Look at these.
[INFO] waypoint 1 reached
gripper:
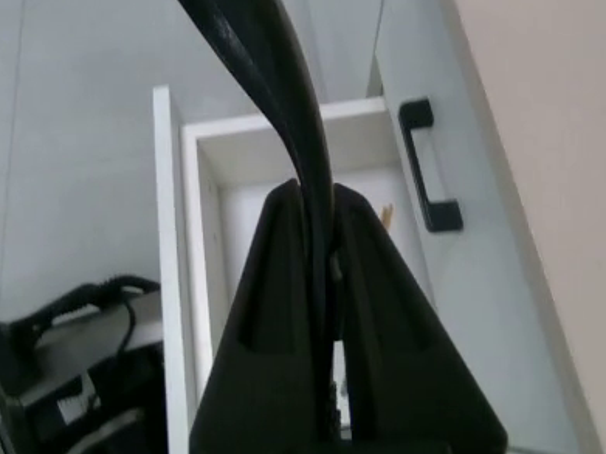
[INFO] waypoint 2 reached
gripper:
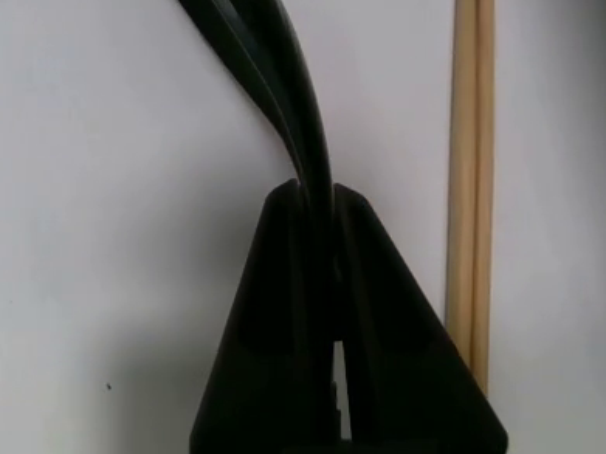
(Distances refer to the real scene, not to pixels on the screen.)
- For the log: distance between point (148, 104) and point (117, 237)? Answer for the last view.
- 3.9cm
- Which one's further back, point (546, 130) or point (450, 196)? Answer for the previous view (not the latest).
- point (450, 196)
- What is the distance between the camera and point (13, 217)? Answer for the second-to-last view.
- 107.2cm
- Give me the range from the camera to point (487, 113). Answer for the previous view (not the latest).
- 23.0cm
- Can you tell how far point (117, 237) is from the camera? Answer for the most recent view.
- 13.9cm
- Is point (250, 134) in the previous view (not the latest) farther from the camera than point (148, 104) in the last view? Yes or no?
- yes
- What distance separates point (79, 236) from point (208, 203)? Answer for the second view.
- 3.6cm
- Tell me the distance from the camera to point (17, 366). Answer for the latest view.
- 13.2cm
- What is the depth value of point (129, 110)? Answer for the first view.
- 113.6cm
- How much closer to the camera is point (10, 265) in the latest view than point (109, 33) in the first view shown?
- 107.9cm
